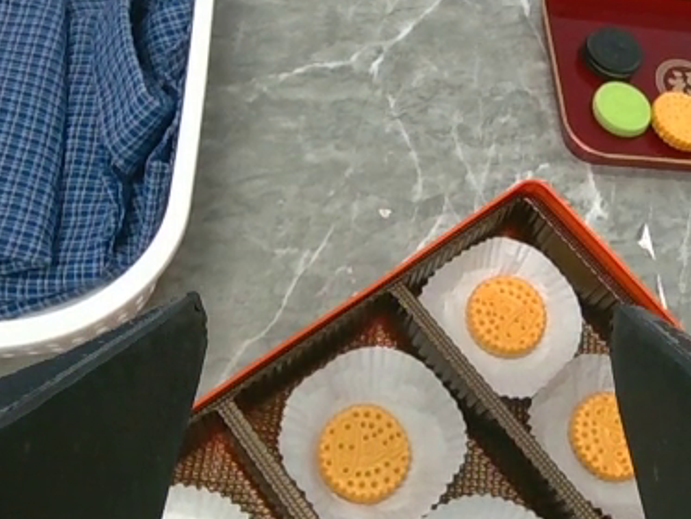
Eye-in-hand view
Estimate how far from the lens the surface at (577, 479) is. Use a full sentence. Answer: The distance between the lens and the surface at (577, 479) is 384 millimeters.
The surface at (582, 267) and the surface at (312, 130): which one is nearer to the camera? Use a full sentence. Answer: Between the surface at (582, 267) and the surface at (312, 130), the one more in the foreground is the surface at (582, 267).
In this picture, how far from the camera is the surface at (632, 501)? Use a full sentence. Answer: Looking through the camera, the surface at (632, 501) is about 380 millimeters away.
